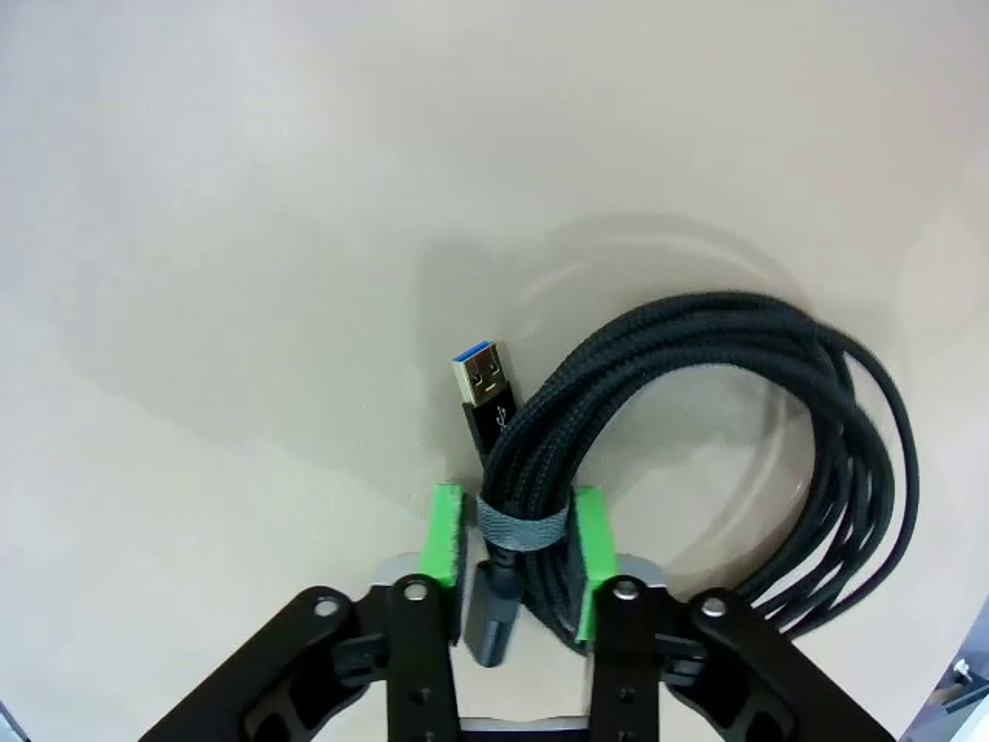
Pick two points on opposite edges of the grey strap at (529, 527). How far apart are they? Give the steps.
Real size: about 2.3 cm
Edges: (478, 522), (564, 531)
Size in the image = sqrt((564 - 478)^2 + (531 - 522)^2) = 86 px
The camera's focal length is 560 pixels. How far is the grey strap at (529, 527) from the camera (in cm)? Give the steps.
Distance from the camera = focal length * real size / size in the image = 560 * 2.3 / 86 = 15.0 cm
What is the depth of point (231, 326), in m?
0.144
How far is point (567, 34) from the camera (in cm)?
11.9
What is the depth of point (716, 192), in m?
0.132
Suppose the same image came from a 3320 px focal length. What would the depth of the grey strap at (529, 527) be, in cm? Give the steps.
Distance from the camera = focal length * real size / size in the image = 3320 * 2.3 / 86 = 88.8 cm
